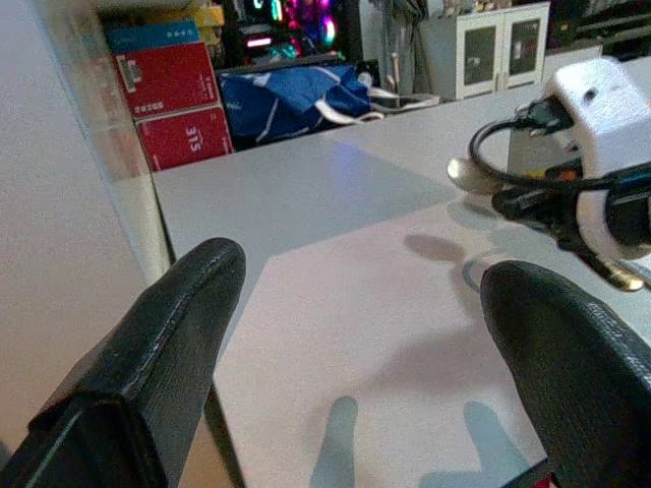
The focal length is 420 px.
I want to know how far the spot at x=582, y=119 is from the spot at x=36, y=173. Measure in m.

0.269 meters

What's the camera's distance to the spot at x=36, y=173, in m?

0.172 meters

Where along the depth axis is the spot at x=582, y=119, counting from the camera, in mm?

224 millimeters

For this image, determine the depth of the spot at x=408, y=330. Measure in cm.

29.6 centimeters

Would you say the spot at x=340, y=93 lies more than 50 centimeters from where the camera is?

yes

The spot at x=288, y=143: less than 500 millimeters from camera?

no

